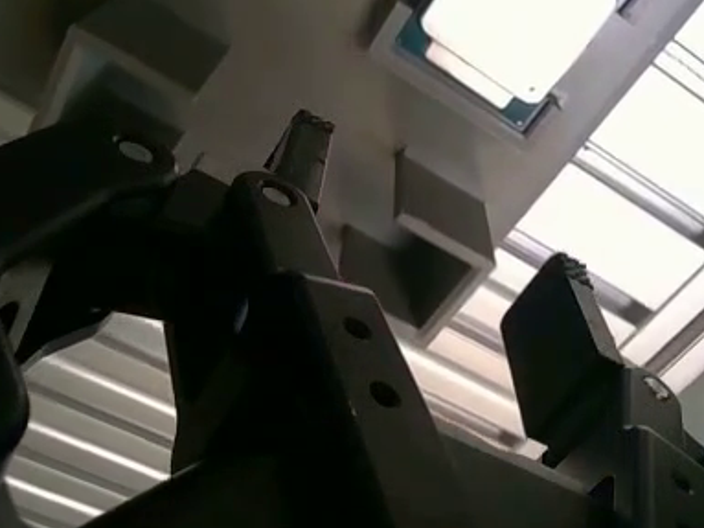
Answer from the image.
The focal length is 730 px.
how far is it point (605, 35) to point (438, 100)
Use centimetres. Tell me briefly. Taking depth into account, point (605, 35) and point (438, 100) are 5.2 cm apart.
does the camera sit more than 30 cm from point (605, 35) No
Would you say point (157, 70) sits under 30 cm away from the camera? Yes
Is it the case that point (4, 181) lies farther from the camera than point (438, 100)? No
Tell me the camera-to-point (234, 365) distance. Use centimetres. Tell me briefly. Measured from the camera, point (234, 365) is 9.5 cm away.
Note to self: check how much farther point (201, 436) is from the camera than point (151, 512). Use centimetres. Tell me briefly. The depth gap between point (151, 512) and the farther point (201, 436) is 2.7 cm.
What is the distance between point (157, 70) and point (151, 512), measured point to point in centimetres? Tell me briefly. The straight-line distance between point (157, 70) and point (151, 512) is 13.7 cm.
